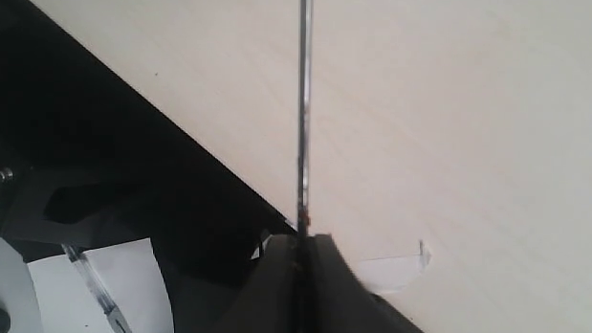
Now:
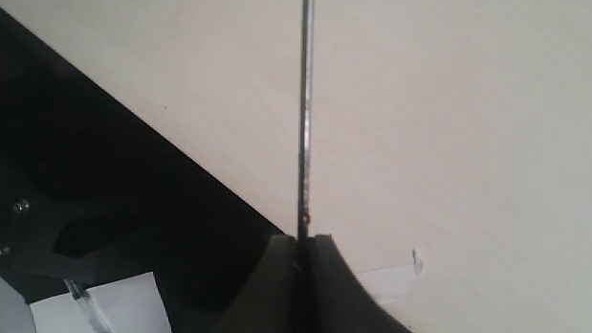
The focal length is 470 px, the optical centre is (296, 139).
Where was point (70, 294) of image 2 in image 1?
[66, 256]
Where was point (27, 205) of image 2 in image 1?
[10, 173]
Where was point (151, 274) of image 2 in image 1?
[148, 240]
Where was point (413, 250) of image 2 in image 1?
[420, 241]
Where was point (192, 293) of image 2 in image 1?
[189, 262]
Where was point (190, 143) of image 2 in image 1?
[183, 114]
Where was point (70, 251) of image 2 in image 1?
[61, 217]
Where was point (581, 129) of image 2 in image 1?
out of view
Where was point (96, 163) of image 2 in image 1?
[84, 130]
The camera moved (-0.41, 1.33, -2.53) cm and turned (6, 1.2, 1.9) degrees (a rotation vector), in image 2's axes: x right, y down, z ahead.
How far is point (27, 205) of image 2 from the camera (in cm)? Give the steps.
In image 1: (10, 173)
Lens distortion: small
Without the rotation = (10, 173) rotated by (-6, -1.2, -1.9) degrees = (-6, 234)
Shift in x = -6 - 27 = -33 px
Pixels from centre = -6 - 296 = -302 px
Depth = (focal length * move right - pixels from centre * move ahead) / shift = (470 * (-0.41) - (-302) * (-2.53)) / (-33) = (-192.7 - 764.06) / (-33) = -956.76 / (-33) = 29.0 cm
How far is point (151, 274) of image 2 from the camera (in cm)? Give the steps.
In image 1: (148, 240)
Lens distortion: small
Without the rotation = (148, 240) rotated by (-6, -1.2, -1.9) degrees = (137, 299)
Shift in y = 299 - 274 = 25 px
Pixels from centre = 299 - 139 = 160 px
Depth = (focal length * move down - pixels from centre * move ahead) / shift = (470 * 1.33 - 160 * (-2.53)) / 25 = (625.1 - (-404.8)) / 25 = 1029.9 / 25 = 41.2 cm
